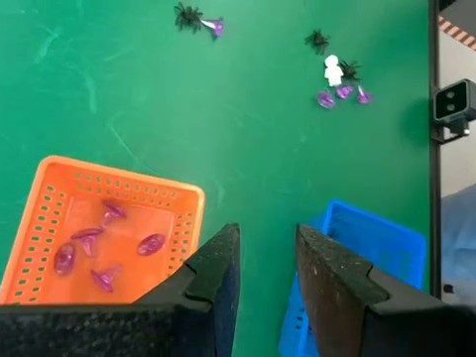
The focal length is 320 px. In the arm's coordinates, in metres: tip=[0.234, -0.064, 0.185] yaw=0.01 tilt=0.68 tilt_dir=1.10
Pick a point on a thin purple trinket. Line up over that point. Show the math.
Thin purple trinket: pixel (152, 243)
Spot straight below the gripper: (184, 250)
Offset right in the picture: about -0.022 m
Offset up in the picture: about 0.006 m
Picture right, in the arm's axes = (cos(yaw), sin(yaw)) = (cos(0.01), sin(0.01)) = (1.000, 0.010)
Picture up, in the arm's axes = (-sin(yaw), cos(yaw)) = (-0.010, 1.000)
Move = offset right * picture right + offset up * picture up = -0.022 * (1.000, 0.010) + 0.006 * (-0.010, 1.000) = (-0.022, 0.006) m
New position = tip + move = (0.234, -0.064) + (-0.022, 0.006) = (0.212, -0.058) m
Length of the move = sqrt((-0.022)^2 + 0.006^2) = 0.023 m
Lined up to begin with (within 0.02 m)? 0.023 >= 0.02, so no
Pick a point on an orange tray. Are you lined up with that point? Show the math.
Orange tray: pixel (161, 202)
Spot straight below the gripper: (184, 250)
Offset right in the picture: about -0.019 m
Offset up in the picture: about 0.039 m
Picture right, in the arm's axes = (cos(yaw), sin(yaw)) = (cos(0.01), sin(0.01)) = (1.000, 0.010)
Picture up, in the arm's axes = (-sin(yaw), cos(yaw)) = (-0.010, 1.000)
Move = offset right * picture right + offset up * picture up = -0.019 * (1.000, 0.010) + 0.039 * (-0.010, 1.000) = (-0.019, 0.039) m
New position = tip + move = (0.234, -0.064) + (-0.019, 0.039) = (0.215, -0.025) m
Length of the move = sqrt((-0.019)^2 + 0.039^2) = 0.043 m
Lined up (within 0.02 m)? 0.043 >= 0.02, so no
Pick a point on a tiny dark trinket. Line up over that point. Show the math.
Tiny dark trinket: pixel (317, 40)
Spot straight below the gripper: (184, 250)
Offset right in the picture: about 0.153 m
Offset up in the picture: about 0.248 m
Picture right, in the arm's axes = (cos(yaw), sin(yaw)) = (cos(0.01), sin(0.01)) = (1.000, 0.010)
Picture up, in the arm's axes = (-sin(yaw), cos(yaw)) = (-0.010, 1.000)
Move = offset right * picture right + offset up * picture up = 0.153 * (1.000, 0.010) + 0.248 * (-0.010, 1.000) = (0.151, 0.250) m
New position = tip + move = (0.234, -0.064) + (0.151, 0.250) = (0.385, 0.186) m
Length of the move = sqrt(0.151^2 + 0.250^2) = 0.292 m
Lined up to begin with (within 0.02 m)? 0.292 >= 0.02, so no
